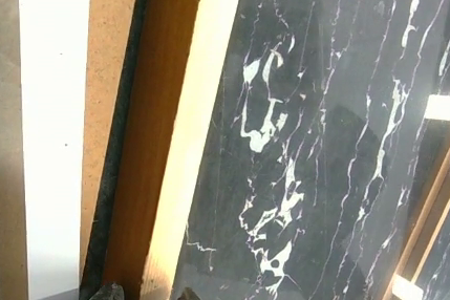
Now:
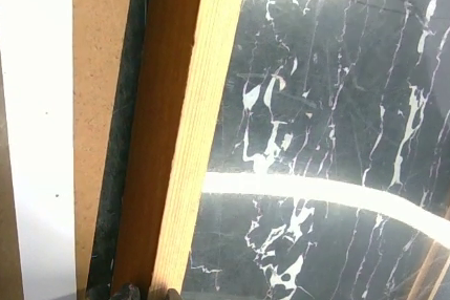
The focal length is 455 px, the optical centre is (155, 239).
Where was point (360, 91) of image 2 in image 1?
[349, 79]
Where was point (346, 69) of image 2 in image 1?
[338, 54]
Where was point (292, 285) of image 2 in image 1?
[280, 273]
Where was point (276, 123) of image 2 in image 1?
[272, 100]
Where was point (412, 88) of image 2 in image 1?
[396, 82]
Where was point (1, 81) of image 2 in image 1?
[15, 15]
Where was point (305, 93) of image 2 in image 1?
[300, 73]
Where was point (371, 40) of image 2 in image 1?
[361, 27]
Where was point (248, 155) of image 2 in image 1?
[245, 131]
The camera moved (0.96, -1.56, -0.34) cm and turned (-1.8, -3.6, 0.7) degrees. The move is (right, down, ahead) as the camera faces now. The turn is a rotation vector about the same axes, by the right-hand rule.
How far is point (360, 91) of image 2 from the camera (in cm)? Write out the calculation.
Same point in image 1: (349, 79)
Lens distortion: small
Corrected for the turn = (349, 79) rotated by (1.8, 3.6, -0.7) degrees = (384, 55)
Shift in y = 55 - 91 = -36 px
Pixels from centre = 55 - 239 = -184 px
Depth = (focal length * move down - pixels from centre * move ahead) / shift = (455 * (-1.56) - (-184) * (-0.34)) / (-36) = (-709.8 - 62.56) / (-36) = -772.36 / (-36) = 21.5 cm
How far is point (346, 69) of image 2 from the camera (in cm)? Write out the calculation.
Same point in image 1: (338, 54)
Lens distortion: small
Corrected for the turn = (338, 54) rotated by (1.8, 3.6, -0.7) degrees = (372, 29)
Shift in y = 29 - 69 = -40 px
Pixels from centre = 29 - 239 = -210 px
Depth = (focal length * move down - pixels from centre * move ahead) / shift = (455 * (-1.56) - (-210) * (-0.34)) / (-40) = (-709.8 - 71.4) / (-40) = -781.2 / (-40) = 19.5 cm
